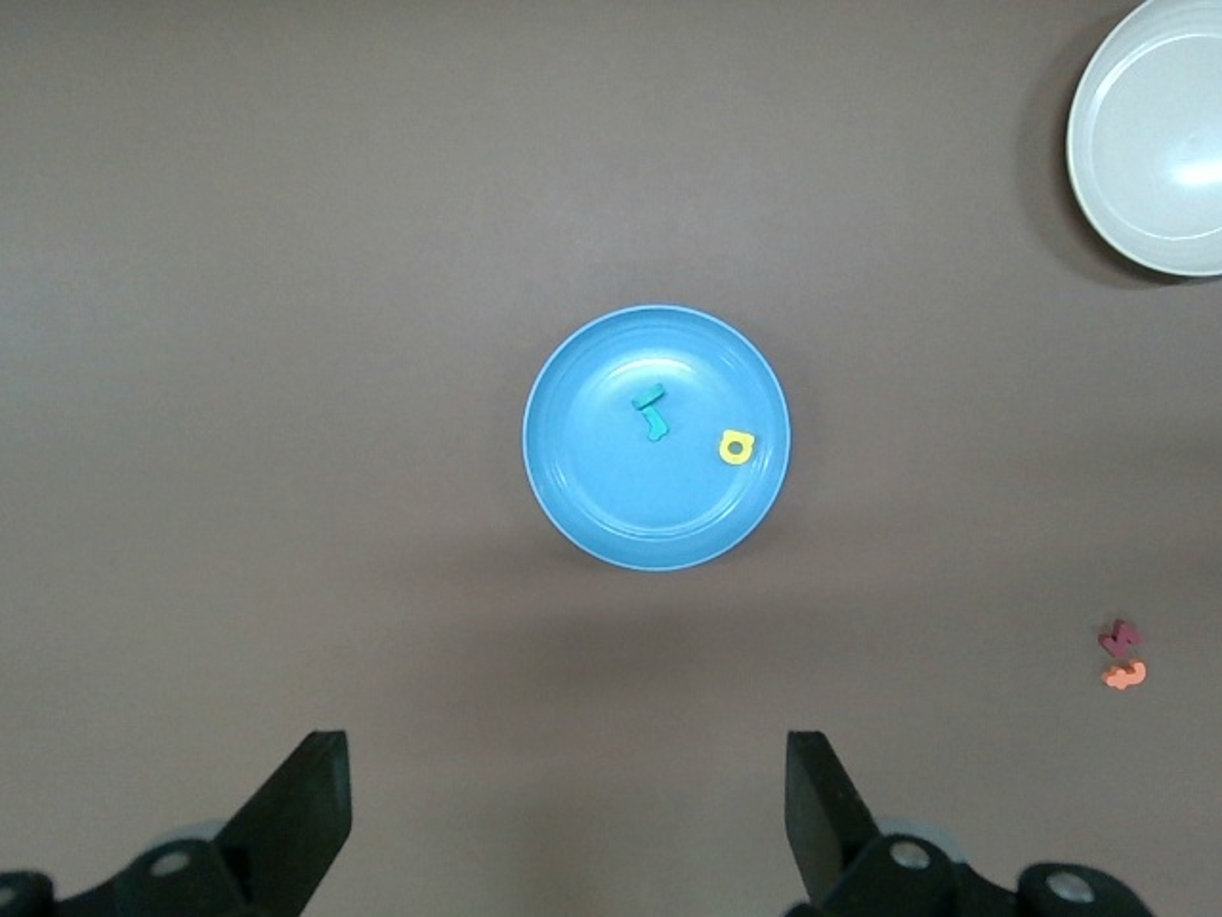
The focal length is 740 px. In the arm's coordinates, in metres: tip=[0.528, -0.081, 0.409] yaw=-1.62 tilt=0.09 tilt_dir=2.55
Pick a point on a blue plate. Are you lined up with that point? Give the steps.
Blue plate: at (655, 428)
Where the gripper would land: (629, 458)
Gap right in the picture: about 0.021 m
Gap up in the picture: about 0.023 m
Picture right, in the arm's axes = (cos(yaw), sin(yaw)) = (cos(-1.62), sin(-1.62)) = (-0.049, -0.999)
Picture up, in the arm's axes = (-sin(yaw), cos(yaw)) = (0.999, -0.049)
Move = gap right * picture right + gap up * picture up = 0.021 * (-0.049, -0.999) + 0.023 * (0.999, -0.049) = (0.022, -0.022) m
New position = tip + move = (0.528, -0.081) + (0.022, -0.022) = (0.550, -0.103) m
Length of the move = sqrt(0.022^2 + (-0.022)^2) = 0.031 m
Lined up (within 0.02 m)? 0.031 >= 0.02, so no
